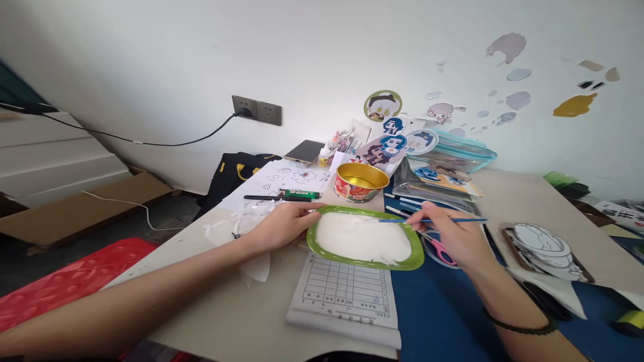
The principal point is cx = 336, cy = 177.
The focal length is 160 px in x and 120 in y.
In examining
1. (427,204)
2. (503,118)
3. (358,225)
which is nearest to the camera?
(427,204)

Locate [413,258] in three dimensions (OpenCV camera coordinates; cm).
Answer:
(10.9, 15.1, 22.5)

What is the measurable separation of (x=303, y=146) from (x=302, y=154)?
0.131ft

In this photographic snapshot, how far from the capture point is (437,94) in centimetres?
43.6

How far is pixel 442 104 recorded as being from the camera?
1.473 feet

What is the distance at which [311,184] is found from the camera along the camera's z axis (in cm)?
38.8

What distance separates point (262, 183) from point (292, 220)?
195 millimetres

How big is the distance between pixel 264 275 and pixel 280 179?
0.825 feet

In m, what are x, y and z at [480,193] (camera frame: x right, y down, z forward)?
(0.338, 0.046, 0.373)

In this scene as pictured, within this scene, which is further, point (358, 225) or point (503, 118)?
point (503, 118)

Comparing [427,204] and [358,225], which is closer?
[427,204]

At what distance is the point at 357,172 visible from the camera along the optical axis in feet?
1.162

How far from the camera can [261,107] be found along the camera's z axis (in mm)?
535

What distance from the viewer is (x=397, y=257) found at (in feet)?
0.756

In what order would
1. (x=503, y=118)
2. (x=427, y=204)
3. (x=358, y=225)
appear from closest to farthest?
1. (x=427, y=204)
2. (x=358, y=225)
3. (x=503, y=118)

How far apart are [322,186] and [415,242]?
9.33 inches

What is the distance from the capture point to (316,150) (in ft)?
1.675

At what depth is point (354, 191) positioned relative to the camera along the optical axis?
298 mm

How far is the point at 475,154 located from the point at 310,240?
497 mm

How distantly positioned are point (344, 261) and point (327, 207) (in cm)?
10.9

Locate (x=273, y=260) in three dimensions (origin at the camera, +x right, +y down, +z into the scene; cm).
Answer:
(-8.8, 15.3, 22.3)

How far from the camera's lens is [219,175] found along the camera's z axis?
0.683 m
